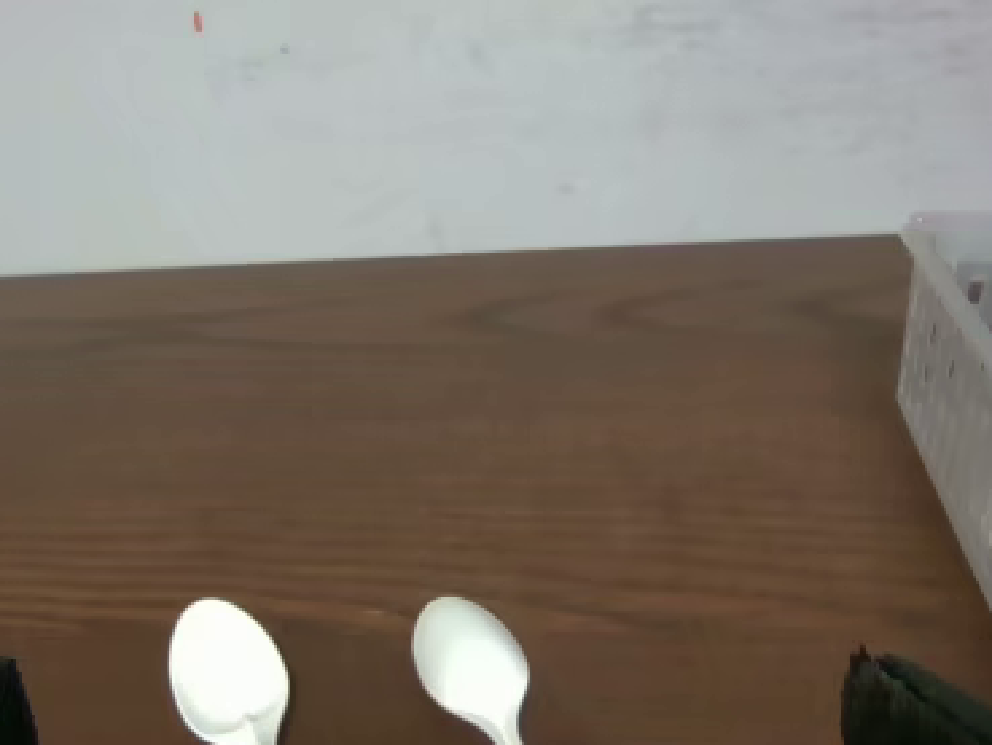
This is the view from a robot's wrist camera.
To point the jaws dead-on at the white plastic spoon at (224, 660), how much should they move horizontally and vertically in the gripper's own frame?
2.7 inches to the left, 5.7 inches down
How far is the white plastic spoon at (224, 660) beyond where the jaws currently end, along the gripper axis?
around 6.3 inches
